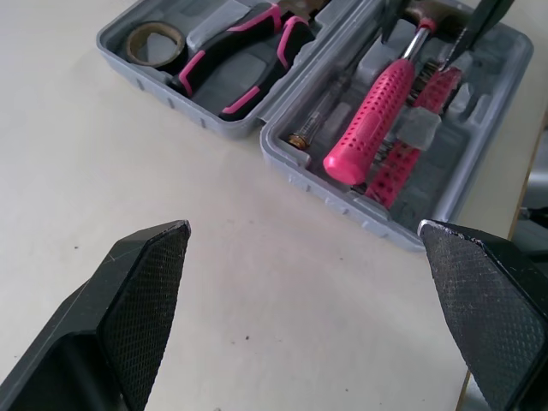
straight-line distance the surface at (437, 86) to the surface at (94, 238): 23.7 cm
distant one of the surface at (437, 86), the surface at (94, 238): The surface at (437, 86)
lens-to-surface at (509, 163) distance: 23.4 cm
